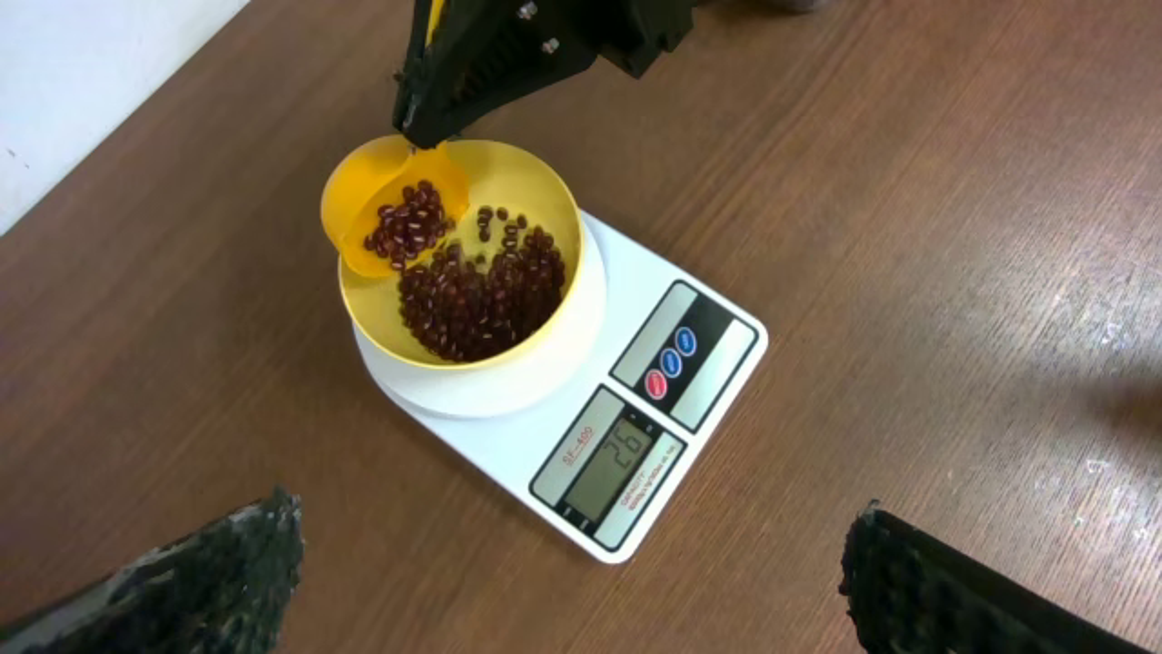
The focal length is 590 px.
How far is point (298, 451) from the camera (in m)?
0.345
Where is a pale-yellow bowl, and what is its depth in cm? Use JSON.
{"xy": [514, 182], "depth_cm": 31.2}
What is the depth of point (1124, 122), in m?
0.359
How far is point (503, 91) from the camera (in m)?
0.226
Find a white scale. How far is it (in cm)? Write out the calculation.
Position in the image: (590, 453)
Edges: (477, 466), (632, 242)
Span in the image = sqrt((632 - 477)^2 + (466 - 242)^2) = 272 px
True span ≈ 15.1 cm
Depth = focal length * true span / span in the image = 590 * 15.1 / 272 = 32.8 cm
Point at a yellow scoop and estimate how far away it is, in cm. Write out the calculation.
Position in the image: (385, 169)
Edges: (334, 245), (446, 153)
Span in the image = sqrt((446 - 334)^2 + (245 - 153)^2) = 145 px
True span ≈ 6.1 cm
Depth = focal length * true span / span in the image = 590 * 6.1 / 145 = 24.8 cm
